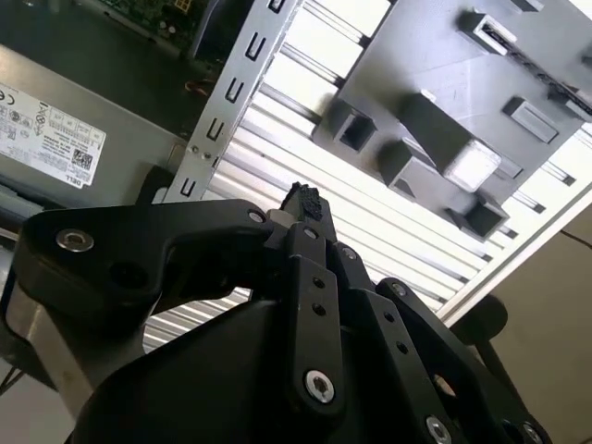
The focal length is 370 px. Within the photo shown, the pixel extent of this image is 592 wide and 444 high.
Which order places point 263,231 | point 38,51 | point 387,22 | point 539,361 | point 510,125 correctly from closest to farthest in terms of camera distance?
1. point 263,231
2. point 38,51
3. point 387,22
4. point 510,125
5. point 539,361

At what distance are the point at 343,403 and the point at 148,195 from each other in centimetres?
17.8

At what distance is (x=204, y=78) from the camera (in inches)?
12.13

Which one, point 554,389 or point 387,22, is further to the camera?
point 554,389

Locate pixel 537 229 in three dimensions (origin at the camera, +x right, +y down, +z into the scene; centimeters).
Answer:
(28.0, 1.0, 41.8)

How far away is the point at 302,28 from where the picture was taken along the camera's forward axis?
0.309 m

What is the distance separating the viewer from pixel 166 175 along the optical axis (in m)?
0.207

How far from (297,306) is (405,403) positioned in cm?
2.8

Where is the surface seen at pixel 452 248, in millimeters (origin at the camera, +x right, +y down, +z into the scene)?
(187, 32, 431)

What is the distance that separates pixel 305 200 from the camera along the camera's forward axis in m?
0.148

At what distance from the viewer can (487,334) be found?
1610 mm

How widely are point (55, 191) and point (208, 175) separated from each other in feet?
0.334

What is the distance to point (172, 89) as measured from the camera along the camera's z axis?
0.250m

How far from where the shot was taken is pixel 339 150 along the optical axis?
14.26 inches

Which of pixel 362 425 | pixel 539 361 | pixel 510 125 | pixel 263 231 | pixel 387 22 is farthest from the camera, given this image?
pixel 539 361

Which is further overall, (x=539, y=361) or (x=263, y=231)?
(x=539, y=361)

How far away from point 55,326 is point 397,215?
378 millimetres

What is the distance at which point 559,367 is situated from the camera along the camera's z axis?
1.856 m

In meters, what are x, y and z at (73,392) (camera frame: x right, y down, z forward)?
(-0.038, 0.029, 0.062)

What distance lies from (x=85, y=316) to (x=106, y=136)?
0.543 ft

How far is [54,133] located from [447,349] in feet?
0.720

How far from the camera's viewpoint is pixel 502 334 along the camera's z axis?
171.3 centimetres

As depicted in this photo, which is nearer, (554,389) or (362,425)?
(362,425)
